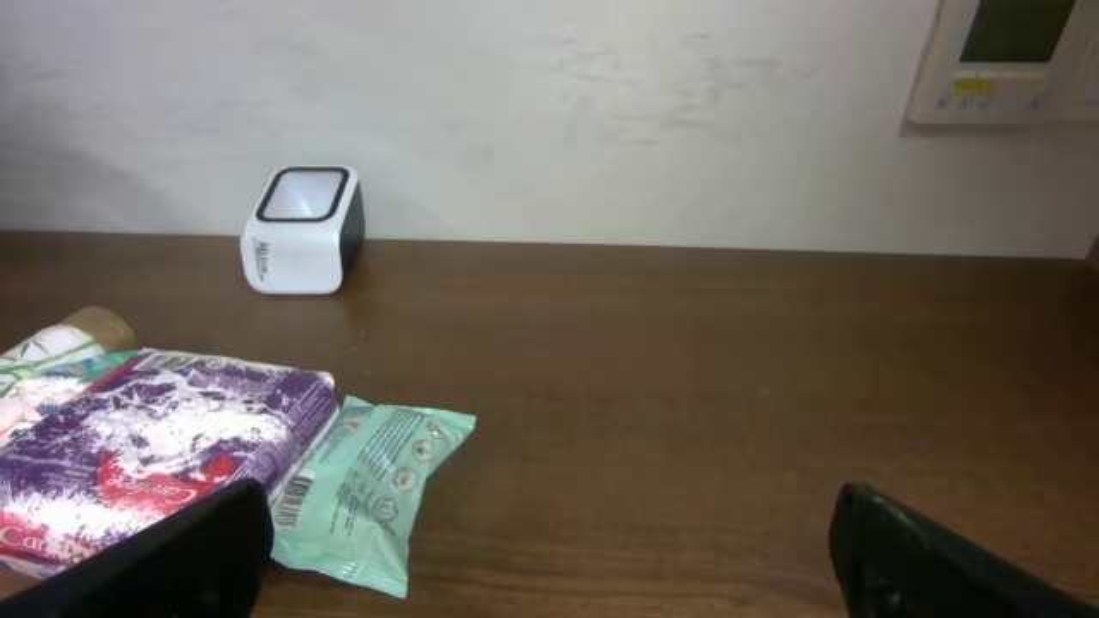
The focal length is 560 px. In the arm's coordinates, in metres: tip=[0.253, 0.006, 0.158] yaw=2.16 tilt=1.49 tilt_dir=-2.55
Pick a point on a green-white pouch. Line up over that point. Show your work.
Green-white pouch: at (346, 508)
Spot straight below the gripper: below the image
Gap right in the image ~ -0.092 m
Gap up in the image ~ 0.112 m
Image right, in the arm's axes = (cos(yaw), sin(yaw)) = (cos(2.16), sin(2.16)) = (-0.556, 0.831)
Image up, in the arm's axes = (-sin(yaw), cos(yaw)) = (-0.831, -0.556)
Move = gap right * image right + gap up * image up = -0.092 * (-0.556, 0.831) + 0.112 * (-0.831, -0.556) = (-0.042, -0.139) m
Goal = tip + move = (0.253, 0.006) + (-0.042, -0.139) = (0.211, -0.133) m
Distance to move = sqrt((-0.042)**2 + (-0.139)**2) = 0.145 m
Already lined up (within 0.02 m)? 0.145 >= 0.02, so no
